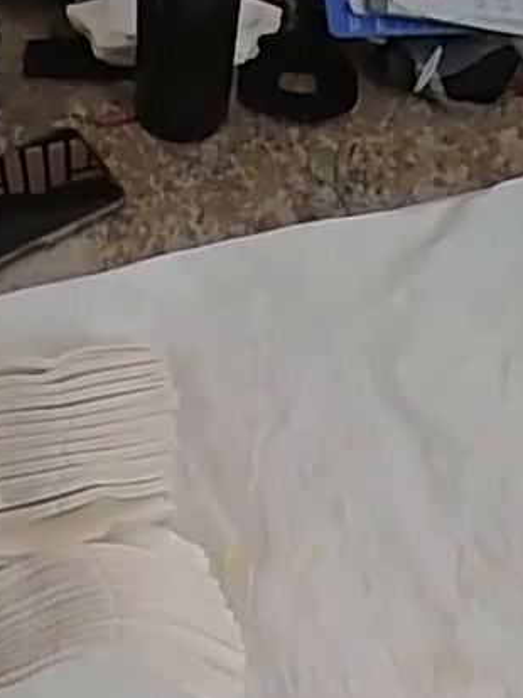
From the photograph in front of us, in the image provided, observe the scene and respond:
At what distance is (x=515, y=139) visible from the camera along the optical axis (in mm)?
697

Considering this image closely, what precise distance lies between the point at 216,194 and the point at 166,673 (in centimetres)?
30.8

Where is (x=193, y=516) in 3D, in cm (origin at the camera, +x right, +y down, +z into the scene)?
(-3.7, 8.8, 53.3)

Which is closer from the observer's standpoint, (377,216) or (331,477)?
(331,477)

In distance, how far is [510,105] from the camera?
70.4 cm

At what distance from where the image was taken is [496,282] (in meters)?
0.618

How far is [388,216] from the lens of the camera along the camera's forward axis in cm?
63.1

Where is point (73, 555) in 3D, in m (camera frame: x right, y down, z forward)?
(-0.091, 0.100, 0.484)

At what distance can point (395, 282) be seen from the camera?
0.604 m

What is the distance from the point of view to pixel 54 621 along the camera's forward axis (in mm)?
476

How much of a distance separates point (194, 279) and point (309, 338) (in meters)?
0.076

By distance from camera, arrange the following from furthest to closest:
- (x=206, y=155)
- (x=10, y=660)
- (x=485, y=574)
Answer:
(x=206, y=155) > (x=485, y=574) > (x=10, y=660)

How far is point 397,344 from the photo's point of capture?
1.920 ft

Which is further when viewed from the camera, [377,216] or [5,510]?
[377,216]

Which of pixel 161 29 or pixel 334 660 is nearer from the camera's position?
pixel 334 660

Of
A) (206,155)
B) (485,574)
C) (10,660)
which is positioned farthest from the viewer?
(206,155)

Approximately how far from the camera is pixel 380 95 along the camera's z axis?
2.305 ft

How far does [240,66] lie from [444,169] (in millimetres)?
159

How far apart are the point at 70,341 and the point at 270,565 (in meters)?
0.163

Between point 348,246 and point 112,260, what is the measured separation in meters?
0.146

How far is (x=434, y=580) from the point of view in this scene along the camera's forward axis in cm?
53.0

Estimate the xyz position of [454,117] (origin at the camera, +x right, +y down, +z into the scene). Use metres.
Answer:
(0.134, -0.162, 0.698)

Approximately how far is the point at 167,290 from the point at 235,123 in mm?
161
